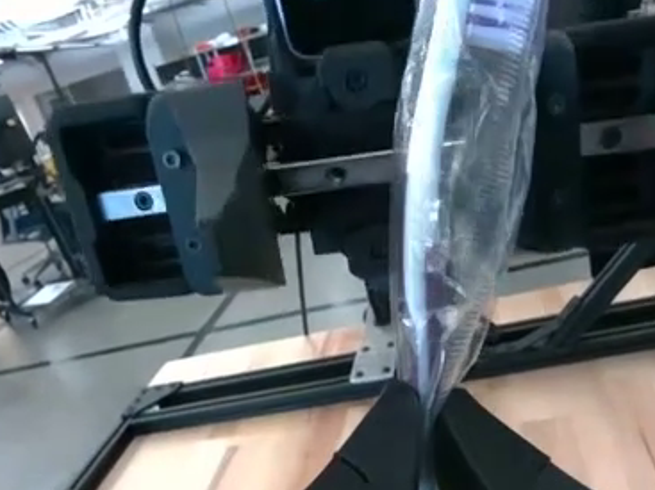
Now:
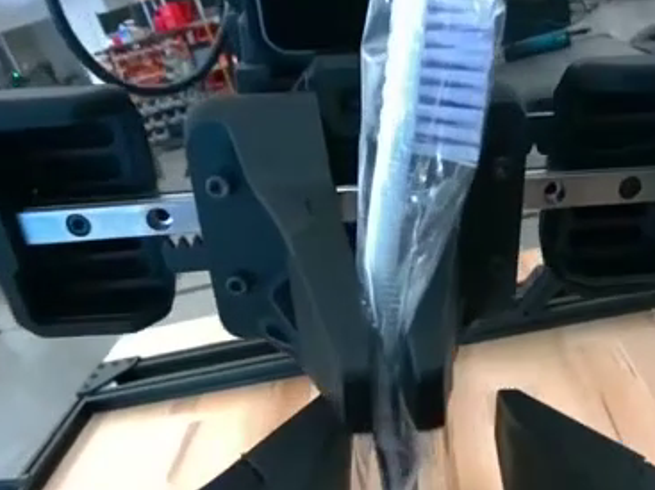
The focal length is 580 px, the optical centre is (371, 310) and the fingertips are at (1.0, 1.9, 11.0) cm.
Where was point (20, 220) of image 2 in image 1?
[100, 199]
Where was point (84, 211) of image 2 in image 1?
[149, 188]
